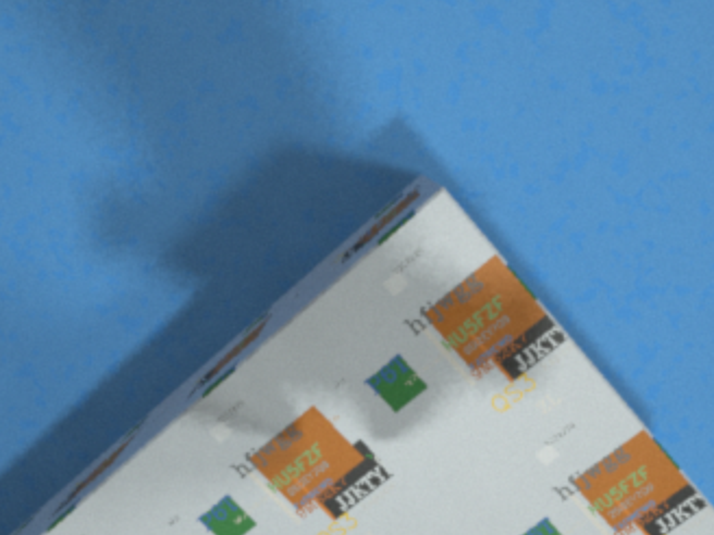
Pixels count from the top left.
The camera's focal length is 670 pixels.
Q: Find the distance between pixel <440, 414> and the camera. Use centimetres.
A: 17.5 centimetres.
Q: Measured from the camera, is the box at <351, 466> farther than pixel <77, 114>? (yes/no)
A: No.
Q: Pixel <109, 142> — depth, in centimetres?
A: 23.7 centimetres.
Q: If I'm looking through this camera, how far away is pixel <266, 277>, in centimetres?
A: 24.4 centimetres.
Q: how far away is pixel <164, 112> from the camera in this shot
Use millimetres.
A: 235 millimetres.
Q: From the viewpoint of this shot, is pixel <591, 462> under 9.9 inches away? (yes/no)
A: Yes.
